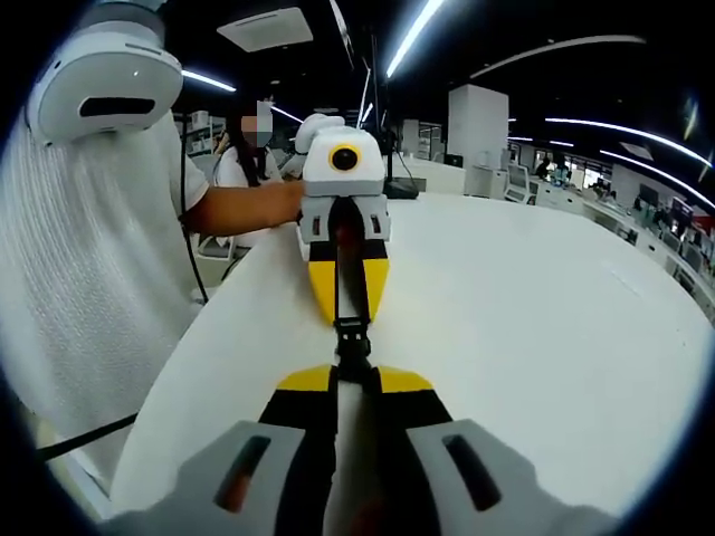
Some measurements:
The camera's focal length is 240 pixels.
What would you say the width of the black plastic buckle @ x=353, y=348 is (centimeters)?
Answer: Around 2.1 cm
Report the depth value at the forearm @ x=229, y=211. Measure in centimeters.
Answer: Around 33.4 cm
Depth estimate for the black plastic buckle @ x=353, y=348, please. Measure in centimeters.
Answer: Around 14.1 cm
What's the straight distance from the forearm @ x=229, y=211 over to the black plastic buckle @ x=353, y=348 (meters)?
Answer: Around 0.314 m
